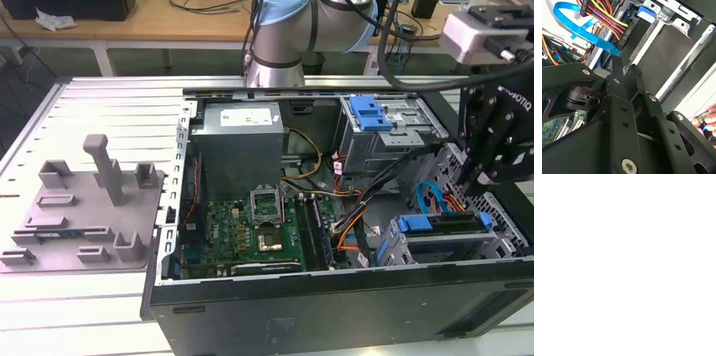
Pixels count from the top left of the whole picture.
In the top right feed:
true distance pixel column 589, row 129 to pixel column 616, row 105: 0.8 inches.
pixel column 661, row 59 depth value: 11.4 inches.
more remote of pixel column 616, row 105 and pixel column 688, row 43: Pixel column 688, row 43.
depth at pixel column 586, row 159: 2.6 inches.
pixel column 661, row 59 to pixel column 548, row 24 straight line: 7.9 inches.
